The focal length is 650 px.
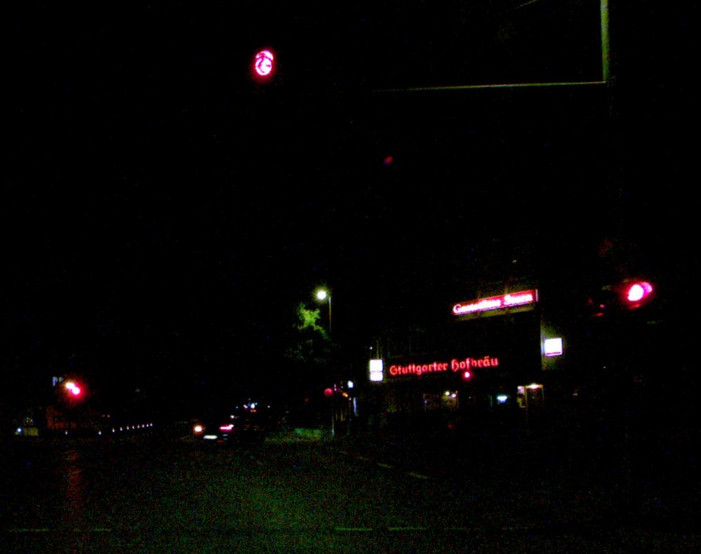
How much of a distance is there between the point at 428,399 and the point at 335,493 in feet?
102

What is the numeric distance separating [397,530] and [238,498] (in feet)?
12.1

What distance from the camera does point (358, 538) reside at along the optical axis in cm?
739

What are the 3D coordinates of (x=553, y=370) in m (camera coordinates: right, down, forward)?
(10.58, 5.00, 36.81)

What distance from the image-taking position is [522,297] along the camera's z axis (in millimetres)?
36281

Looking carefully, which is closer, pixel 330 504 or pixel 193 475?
pixel 330 504

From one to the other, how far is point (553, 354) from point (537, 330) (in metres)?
1.50

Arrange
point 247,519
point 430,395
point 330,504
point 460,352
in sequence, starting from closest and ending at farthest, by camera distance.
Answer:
1. point 247,519
2. point 330,504
3. point 460,352
4. point 430,395

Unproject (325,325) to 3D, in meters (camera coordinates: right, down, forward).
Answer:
(-1.57, 2.87, 41.27)

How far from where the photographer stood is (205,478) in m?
14.0

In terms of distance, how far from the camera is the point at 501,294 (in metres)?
37.4

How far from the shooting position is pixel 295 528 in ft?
25.8

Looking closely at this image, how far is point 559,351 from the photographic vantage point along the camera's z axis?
115ft

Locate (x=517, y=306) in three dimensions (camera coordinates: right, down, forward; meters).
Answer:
(8.56, 1.67, 36.76)

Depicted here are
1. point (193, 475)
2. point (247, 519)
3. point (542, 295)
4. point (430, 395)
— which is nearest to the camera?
point (247, 519)

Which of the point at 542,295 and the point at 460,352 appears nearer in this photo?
the point at 542,295

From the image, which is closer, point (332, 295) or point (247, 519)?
point (247, 519)

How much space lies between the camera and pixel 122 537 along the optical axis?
22.9 feet

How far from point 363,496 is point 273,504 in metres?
1.89

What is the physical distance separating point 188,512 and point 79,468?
31.0ft

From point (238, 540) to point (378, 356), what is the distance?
3840 cm

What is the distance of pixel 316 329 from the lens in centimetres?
3915

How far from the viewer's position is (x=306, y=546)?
683 cm
